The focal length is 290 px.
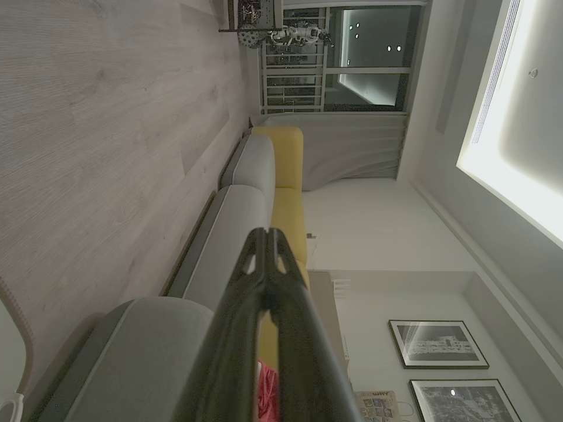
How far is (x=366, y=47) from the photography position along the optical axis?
3.623 meters

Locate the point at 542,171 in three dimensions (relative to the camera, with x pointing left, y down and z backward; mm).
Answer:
(-2310, -350, -2505)

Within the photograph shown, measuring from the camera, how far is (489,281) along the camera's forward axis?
2.561 meters

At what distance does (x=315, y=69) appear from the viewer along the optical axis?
370.5cm

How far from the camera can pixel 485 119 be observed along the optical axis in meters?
3.049

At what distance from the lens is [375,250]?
9.334ft

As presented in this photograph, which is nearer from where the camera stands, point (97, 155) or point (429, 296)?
point (97, 155)

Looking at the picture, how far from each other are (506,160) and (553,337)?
1.683 m

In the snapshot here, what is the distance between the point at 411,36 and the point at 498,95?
1.332m

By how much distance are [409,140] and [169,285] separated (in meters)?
3.689

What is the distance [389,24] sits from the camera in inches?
137.14

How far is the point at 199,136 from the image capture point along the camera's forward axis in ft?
5.308

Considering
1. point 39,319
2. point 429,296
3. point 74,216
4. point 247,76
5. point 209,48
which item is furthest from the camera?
point 247,76

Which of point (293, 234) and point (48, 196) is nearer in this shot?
point (48, 196)

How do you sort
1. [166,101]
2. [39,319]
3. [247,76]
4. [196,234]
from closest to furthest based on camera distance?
[39,319]
[166,101]
[196,234]
[247,76]

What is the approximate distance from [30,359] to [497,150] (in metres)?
3.841

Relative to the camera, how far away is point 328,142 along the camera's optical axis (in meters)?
3.842

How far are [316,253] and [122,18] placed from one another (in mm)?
2343

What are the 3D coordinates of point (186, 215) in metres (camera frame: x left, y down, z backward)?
(0.481, 0.021, -1.438)

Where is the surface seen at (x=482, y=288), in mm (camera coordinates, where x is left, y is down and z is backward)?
(-1774, 686, -2549)

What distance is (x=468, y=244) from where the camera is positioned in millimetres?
2957

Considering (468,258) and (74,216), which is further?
(468,258)

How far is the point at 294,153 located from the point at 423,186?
213.2 cm
